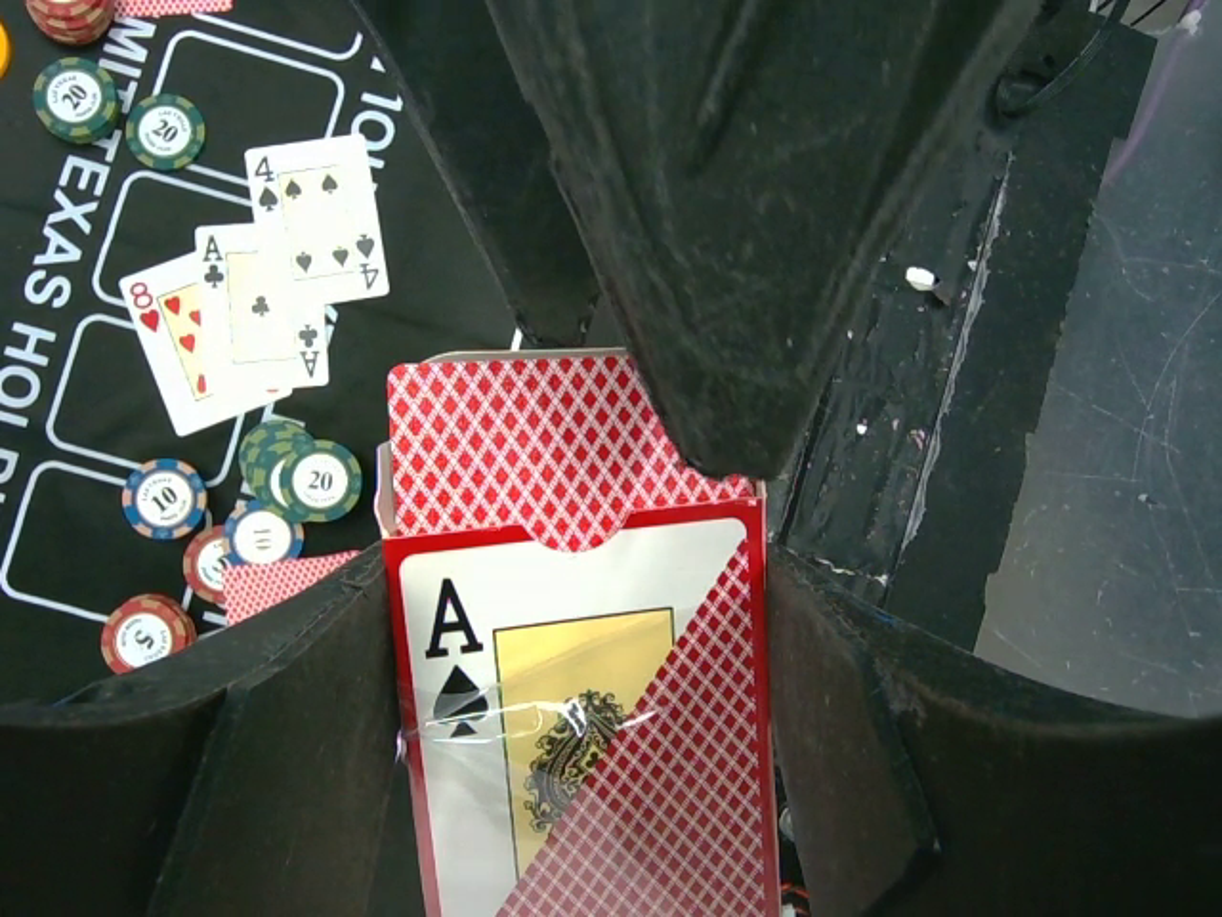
The green chip at pixel column 167, row 132 is approximately 4.0 cm in width.
Of the green chip at pixel column 167, row 132 and the red-backed card at pixel column 579, row 639, the one in front from the camera's view is the red-backed card.
In the real scene, the red-backed card at pixel column 579, row 639 and the green chip at pixel column 167, row 132 are separated by 39.5 cm, point to point.
